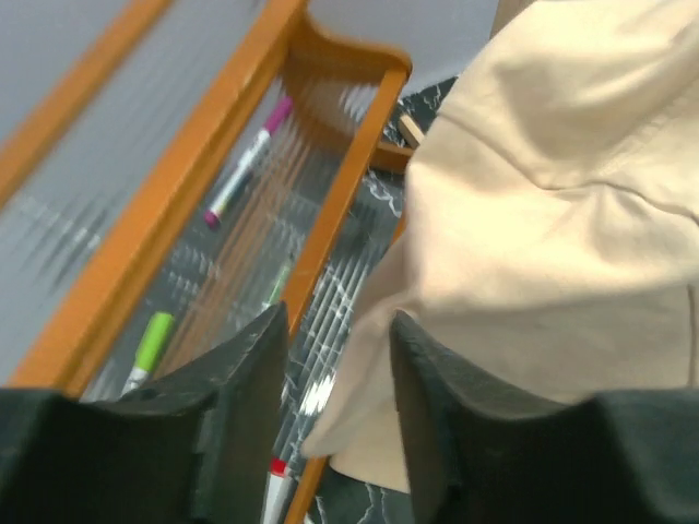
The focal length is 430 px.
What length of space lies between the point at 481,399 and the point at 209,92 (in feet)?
0.704

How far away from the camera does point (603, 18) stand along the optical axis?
16.0cm

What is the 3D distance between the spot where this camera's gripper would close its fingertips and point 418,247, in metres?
0.040

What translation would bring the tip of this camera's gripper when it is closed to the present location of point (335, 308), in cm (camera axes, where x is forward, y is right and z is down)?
(33.0, -0.4, 3.0)

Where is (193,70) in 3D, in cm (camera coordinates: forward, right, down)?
(24.9, -8.6, -11.4)

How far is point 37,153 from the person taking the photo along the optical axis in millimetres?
217

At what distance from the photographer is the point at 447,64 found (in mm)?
619

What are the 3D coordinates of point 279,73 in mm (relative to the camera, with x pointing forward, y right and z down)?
(429, -63, -193)

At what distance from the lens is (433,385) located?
8.1 cm

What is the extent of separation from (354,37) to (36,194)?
0.430 m

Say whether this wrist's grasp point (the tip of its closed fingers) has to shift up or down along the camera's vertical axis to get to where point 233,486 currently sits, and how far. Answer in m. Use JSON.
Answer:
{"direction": "down", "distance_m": 0.020}

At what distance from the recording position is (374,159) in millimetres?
545

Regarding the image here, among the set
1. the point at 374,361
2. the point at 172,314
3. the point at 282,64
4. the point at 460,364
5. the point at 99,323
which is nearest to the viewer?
the point at 460,364

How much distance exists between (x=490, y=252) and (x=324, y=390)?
32.8cm

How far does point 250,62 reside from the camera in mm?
234

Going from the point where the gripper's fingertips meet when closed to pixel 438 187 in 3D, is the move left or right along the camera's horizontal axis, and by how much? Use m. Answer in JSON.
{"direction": "right", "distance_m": 0.041}

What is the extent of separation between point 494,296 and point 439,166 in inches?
2.54

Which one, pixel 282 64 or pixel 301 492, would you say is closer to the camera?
pixel 301 492

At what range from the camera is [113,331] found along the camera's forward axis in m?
0.185

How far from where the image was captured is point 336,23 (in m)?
0.501

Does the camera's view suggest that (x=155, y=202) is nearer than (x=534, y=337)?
No

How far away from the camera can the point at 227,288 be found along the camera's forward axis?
1.084 ft

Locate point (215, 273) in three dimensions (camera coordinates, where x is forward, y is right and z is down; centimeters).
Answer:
(33.8, -9.9, 0.7)

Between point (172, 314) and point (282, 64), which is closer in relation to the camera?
point (172, 314)

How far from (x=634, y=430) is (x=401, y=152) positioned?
513 millimetres

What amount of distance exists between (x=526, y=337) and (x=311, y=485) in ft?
0.969

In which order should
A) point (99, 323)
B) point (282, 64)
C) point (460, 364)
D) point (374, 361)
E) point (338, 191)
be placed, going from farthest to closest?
point (282, 64), point (338, 191), point (99, 323), point (374, 361), point (460, 364)
